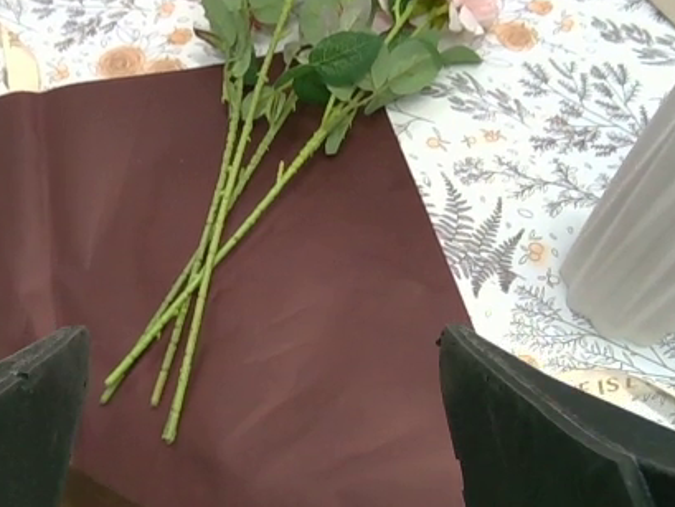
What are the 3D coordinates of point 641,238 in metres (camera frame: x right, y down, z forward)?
(0.145, -0.007, 0.328)

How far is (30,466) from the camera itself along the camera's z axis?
108mm

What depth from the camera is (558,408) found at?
0.321 feet

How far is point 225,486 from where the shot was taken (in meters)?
0.371

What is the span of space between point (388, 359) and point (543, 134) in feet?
0.672

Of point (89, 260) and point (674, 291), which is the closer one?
point (674, 291)

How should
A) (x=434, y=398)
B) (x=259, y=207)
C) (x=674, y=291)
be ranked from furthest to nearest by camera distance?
(x=259, y=207), (x=434, y=398), (x=674, y=291)

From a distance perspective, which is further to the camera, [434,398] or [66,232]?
[66,232]

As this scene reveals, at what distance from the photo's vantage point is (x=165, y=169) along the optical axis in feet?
1.549

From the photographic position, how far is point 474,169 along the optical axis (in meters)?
0.470

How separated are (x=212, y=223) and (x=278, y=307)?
7.4 centimetres

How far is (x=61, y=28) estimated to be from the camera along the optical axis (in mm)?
546

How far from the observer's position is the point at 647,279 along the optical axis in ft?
1.132

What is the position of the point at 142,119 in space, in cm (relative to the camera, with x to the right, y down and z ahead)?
(-15.2, -10.5, 49.4)

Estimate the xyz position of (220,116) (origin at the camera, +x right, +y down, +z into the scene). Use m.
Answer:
(-0.091, -0.105, 0.493)

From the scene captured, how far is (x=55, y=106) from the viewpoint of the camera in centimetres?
50.3

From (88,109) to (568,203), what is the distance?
1.201 ft

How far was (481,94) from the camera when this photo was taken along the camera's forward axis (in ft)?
1.641

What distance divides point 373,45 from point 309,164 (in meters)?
0.092

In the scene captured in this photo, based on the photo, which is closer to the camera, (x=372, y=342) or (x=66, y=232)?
(x=372, y=342)

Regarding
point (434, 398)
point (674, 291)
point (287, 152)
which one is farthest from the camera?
point (287, 152)

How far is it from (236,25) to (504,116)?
0.214 metres

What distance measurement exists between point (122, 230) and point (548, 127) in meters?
0.315
